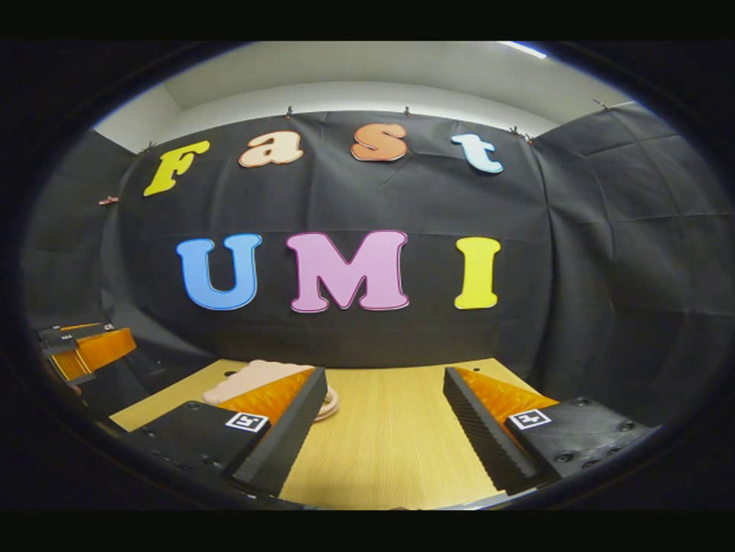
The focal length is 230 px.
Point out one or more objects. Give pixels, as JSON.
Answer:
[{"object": "suitcase", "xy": [249, 378]}]

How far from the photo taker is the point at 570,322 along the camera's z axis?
57.6 cm

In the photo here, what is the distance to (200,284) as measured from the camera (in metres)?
0.632

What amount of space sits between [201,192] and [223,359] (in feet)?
2.319

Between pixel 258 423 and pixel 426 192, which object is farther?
pixel 426 192

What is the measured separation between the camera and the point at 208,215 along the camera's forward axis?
61.3 cm

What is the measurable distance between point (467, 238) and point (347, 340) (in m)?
0.526

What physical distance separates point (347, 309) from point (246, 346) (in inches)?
15.85

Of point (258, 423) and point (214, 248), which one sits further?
point (214, 248)

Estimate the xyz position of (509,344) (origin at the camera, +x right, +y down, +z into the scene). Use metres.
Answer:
(0.542, 0.286, 0.722)

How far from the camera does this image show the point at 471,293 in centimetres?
69.6

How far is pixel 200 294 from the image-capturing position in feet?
2.091

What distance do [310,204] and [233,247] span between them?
0.974ft

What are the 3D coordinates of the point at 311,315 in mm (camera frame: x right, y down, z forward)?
(-173, 136, 696)

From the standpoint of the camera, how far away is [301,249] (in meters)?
0.665

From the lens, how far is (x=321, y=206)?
2.154ft

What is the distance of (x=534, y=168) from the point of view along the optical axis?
64.0 cm
